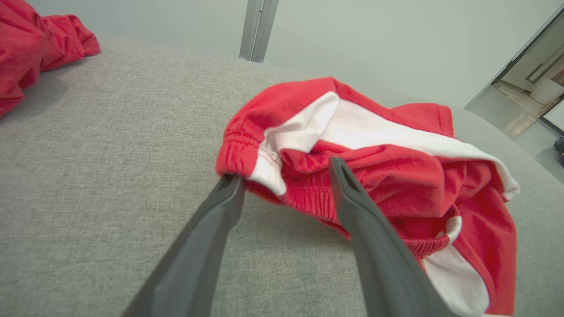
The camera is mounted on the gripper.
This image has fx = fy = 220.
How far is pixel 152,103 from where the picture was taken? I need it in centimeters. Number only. 19.3
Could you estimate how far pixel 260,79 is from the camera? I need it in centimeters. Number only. 28.8
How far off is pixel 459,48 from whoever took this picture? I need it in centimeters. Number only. 73.3
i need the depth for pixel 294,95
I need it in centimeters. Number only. 11.4
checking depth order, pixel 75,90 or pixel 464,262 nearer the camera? pixel 464,262
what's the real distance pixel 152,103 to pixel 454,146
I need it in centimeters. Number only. 25.1
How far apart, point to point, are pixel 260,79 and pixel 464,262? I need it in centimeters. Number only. 27.4
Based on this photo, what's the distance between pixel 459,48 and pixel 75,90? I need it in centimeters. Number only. 102.1
